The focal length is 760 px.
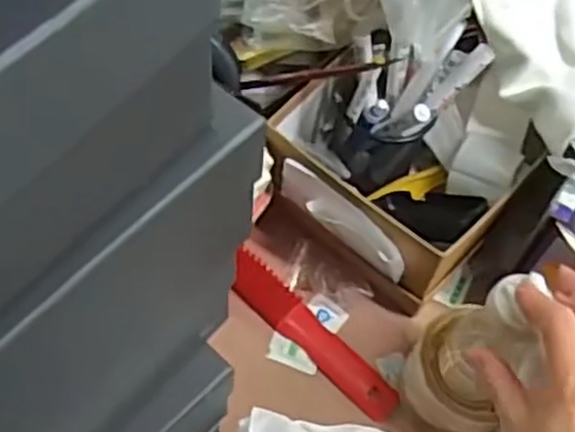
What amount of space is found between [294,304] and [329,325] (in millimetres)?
35

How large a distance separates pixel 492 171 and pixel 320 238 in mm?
159

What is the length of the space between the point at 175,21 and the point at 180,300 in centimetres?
17.3

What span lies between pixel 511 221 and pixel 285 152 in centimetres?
19.1

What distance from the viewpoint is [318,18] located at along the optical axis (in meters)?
0.650

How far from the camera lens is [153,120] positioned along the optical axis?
0.249 meters

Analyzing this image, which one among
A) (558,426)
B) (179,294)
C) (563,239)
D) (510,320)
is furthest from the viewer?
(563,239)

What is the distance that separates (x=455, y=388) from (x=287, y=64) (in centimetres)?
31.3

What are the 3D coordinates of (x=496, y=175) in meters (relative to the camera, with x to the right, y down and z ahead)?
(0.177, -0.034, 0.655)

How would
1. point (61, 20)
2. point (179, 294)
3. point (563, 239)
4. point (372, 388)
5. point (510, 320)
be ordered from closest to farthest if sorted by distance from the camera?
point (61, 20)
point (179, 294)
point (510, 320)
point (563, 239)
point (372, 388)

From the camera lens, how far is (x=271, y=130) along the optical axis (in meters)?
0.623

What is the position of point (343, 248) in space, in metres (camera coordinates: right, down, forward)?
(0.049, 0.029, 0.674)

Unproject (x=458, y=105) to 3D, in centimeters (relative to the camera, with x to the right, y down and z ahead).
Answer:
(15.4, -10.0, 69.7)

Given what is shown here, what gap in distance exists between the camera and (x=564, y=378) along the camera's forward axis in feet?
1.421

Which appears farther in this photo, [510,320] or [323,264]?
[323,264]

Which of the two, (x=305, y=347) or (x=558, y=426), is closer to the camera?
(x=558, y=426)

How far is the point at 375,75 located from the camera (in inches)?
25.46

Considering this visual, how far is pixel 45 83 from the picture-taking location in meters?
0.191

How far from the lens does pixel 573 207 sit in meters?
0.555

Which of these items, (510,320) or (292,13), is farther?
(292,13)

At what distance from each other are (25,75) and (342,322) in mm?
506

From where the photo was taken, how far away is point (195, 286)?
0.368 metres

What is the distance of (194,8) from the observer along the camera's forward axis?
0.736 feet
